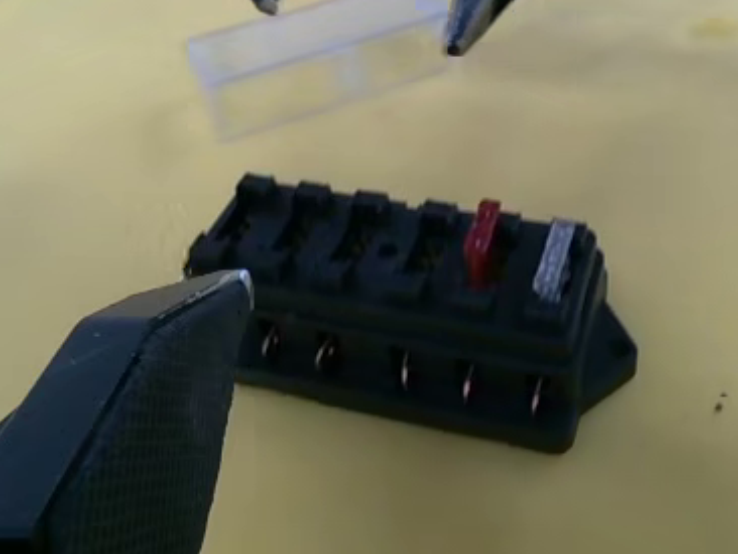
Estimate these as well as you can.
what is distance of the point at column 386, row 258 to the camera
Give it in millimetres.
175 millimetres.
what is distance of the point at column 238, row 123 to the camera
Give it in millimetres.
270 millimetres.
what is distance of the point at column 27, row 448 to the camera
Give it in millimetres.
64 millimetres.
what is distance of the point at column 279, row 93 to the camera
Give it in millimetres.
277 millimetres.
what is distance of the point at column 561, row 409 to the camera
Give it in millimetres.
162 millimetres.
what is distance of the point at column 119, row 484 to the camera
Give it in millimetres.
68 millimetres.
